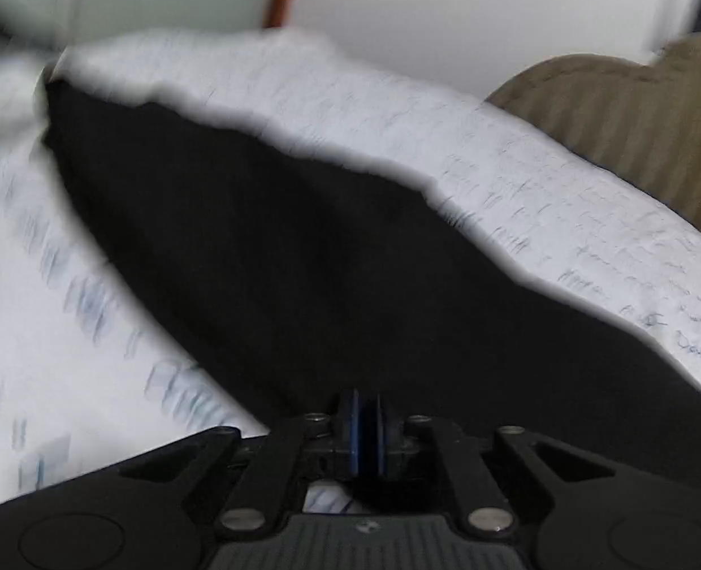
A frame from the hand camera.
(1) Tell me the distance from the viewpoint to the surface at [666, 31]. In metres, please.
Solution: 0.745 m
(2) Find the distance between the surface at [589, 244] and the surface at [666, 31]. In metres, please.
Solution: 0.966 m
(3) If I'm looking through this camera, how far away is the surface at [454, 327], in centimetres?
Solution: 18.8 cm
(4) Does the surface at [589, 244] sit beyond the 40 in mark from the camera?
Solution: No
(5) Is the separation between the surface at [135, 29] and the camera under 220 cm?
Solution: Yes
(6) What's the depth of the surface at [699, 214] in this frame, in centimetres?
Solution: 86.8 cm
